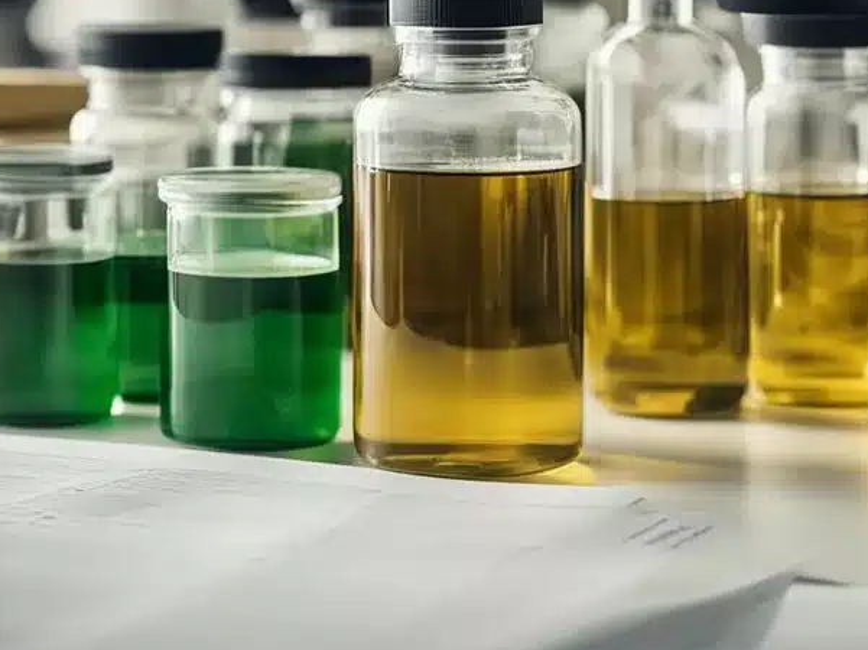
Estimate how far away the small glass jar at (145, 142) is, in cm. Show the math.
Opposite edges: (155, 24), (126, 403)
Physical size ≈ 20.1 cm
Size in pixels = sqrt((155 - 126)^2 + (403 - 24)^2) = 380 px
Focal length ≈ 2250 px
Depth = focal length * physical size / size in pixels = 2250 * 20.1 / 380 = 119.0 cm
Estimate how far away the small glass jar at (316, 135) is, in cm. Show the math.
Opposite edges: (366, 55), (346, 301)
Physical size ≈ 13.1 cm
Size in pixels = sqrt((366 - 346)^2 + (301 - 55)^2) = 247 px
Depth = focal length * physical size / size in pixels = 2250 * 13.1 / 247 = 119.3 cm
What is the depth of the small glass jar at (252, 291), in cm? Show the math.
Opposite edges: (251, 167), (252, 450)
Physical size ≈ 13.2 cm
Size in pixels = sqrt((252 - 251)^2 + (450 - 167)^2) = 283 px
Depth = focal length * physical size / size in pixels = 2250 * 13.2 / 283 = 104.9 cm
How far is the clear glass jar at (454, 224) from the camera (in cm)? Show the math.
Opposite edges: (468, 31), (465, 476)
Physical size ≈ 19.5 cm
Size in pixels = sqrt((468 - 465)^2 + (476 - 31)^2) = 445 px
Depth = focal length * physical size / size in pixels = 2250 * 19.5 / 445 = 98.6 cm
